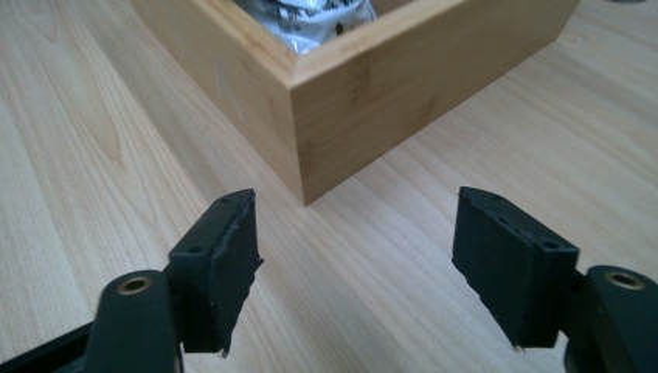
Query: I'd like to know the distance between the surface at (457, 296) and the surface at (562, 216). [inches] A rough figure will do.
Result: Roughly 3 inches.
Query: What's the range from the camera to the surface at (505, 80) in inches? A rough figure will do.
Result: 9 inches.
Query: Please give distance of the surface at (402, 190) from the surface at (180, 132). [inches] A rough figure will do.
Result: It's about 5 inches.
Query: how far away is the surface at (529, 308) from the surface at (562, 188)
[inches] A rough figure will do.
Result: 5 inches or so.
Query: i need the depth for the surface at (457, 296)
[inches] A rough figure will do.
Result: Roughly 6 inches.
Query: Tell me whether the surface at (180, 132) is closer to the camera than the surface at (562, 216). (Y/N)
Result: N.
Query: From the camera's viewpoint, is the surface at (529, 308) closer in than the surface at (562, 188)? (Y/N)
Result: Y.
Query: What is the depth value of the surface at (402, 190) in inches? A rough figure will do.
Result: Approximately 7 inches.
